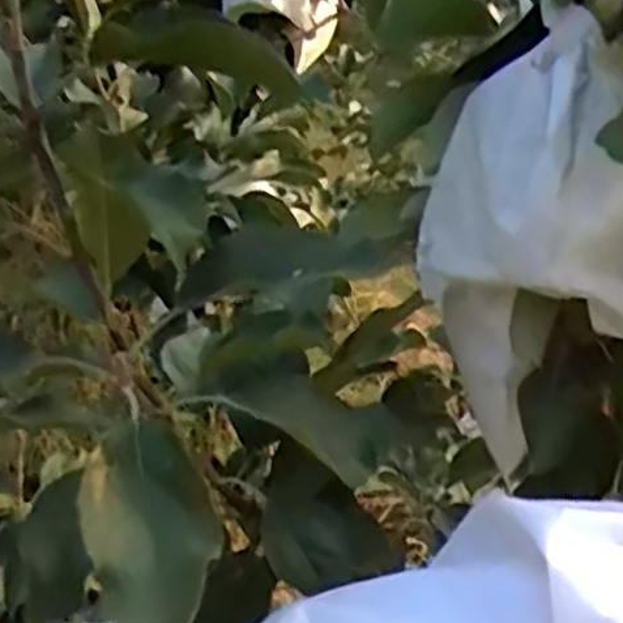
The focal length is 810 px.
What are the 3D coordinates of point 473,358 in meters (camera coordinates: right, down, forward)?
(0.079, 0.023, 0.394)

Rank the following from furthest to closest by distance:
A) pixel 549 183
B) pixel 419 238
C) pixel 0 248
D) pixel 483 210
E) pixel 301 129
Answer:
pixel 0 248 → pixel 301 129 → pixel 419 238 → pixel 483 210 → pixel 549 183

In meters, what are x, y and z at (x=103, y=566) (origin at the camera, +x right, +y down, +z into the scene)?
(-0.058, 0.072, 0.227)

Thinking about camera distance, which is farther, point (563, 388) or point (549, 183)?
point (563, 388)

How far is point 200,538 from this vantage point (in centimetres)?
23.3

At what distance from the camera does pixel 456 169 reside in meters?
0.360

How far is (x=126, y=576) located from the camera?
22.9 centimetres

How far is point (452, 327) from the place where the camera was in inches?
15.46

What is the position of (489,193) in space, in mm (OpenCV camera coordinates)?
(72, -48, 330)

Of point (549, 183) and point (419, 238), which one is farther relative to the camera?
point (419, 238)

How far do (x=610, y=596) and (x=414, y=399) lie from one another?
0.712 ft

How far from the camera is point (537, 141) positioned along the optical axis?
30.7cm

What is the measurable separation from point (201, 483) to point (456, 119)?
21.0 centimetres

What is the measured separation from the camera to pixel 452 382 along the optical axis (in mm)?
450

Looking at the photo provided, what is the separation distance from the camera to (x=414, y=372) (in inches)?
17.09

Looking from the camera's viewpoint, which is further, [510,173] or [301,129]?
[301,129]

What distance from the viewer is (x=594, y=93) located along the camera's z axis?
1.024 ft

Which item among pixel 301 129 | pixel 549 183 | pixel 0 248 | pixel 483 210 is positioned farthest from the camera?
pixel 0 248

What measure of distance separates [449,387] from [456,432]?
0.042 meters

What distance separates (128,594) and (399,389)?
23.7 centimetres

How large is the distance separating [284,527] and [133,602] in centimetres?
12.9

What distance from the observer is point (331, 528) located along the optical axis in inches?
13.80

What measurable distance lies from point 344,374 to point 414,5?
0.179m
